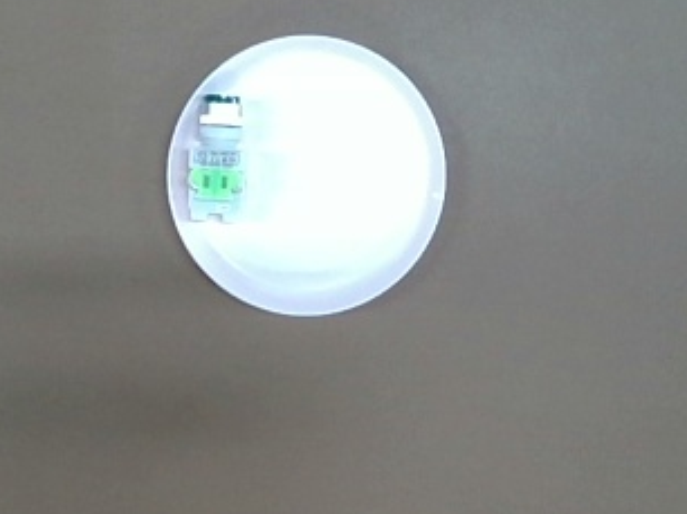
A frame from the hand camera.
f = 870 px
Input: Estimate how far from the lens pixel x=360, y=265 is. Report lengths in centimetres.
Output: I'd estimate 60.0 centimetres.
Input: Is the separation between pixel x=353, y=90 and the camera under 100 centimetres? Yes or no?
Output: Yes
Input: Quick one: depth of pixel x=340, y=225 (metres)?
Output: 0.597 metres from the camera.
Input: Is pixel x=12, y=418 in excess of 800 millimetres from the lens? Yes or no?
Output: No
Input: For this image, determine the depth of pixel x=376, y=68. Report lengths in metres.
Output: I'd say 0.583 metres.
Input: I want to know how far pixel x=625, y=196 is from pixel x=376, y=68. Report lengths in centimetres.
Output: I get 19.1 centimetres.
